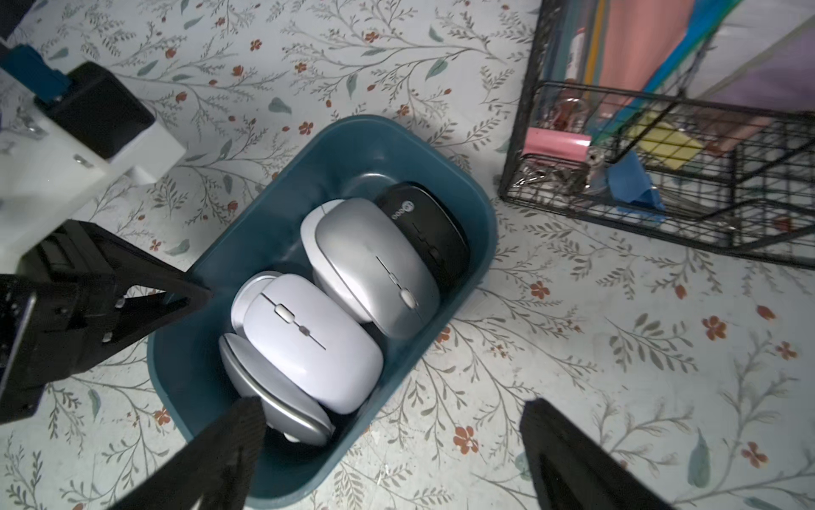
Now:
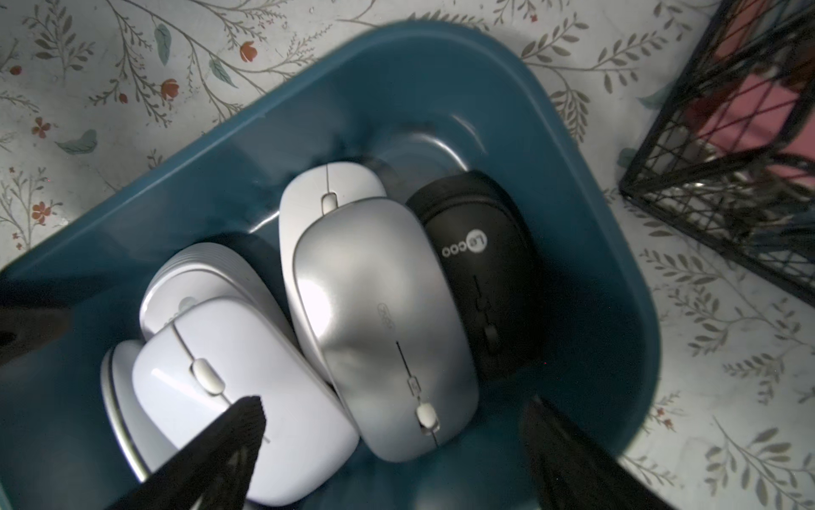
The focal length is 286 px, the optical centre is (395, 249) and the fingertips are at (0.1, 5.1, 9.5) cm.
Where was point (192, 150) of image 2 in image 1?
[247, 210]
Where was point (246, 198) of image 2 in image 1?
[279, 238]
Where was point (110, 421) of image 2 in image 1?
[230, 368]
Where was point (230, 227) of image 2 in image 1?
[273, 260]
